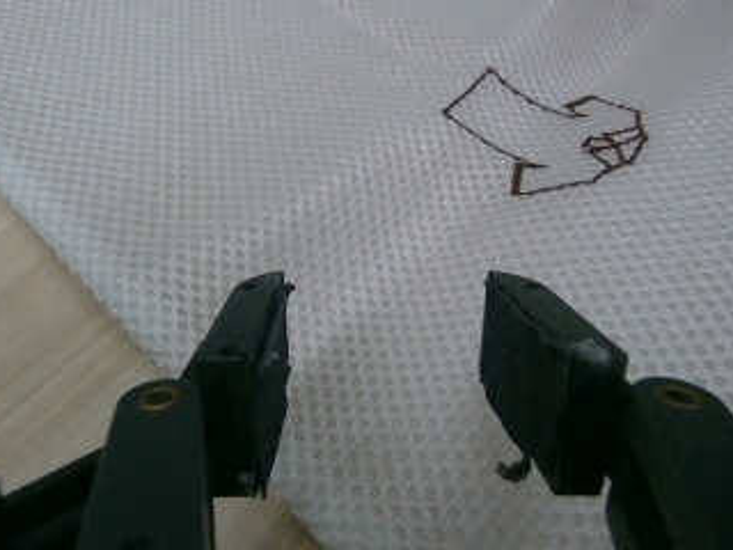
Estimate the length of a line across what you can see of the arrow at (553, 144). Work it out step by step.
Actual size: about 6.7 cm
Edge pixels: (446, 116), (628, 164)
Size in pixels = sqrt((628 - 446)^2 + (164 - 116)^2) = 188 px
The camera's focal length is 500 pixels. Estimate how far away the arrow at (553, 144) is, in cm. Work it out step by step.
Distance = focal length * actual size / size in pixels = 500 * 6.7 / 188 = 17.8 cm
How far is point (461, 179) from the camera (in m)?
0.168
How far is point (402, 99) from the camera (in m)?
0.183
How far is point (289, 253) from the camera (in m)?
0.149
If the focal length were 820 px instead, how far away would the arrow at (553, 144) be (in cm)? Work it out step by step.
Distance = focal length * actual size / size in pixels = 820 * 6.7 / 188 = 29.2 cm
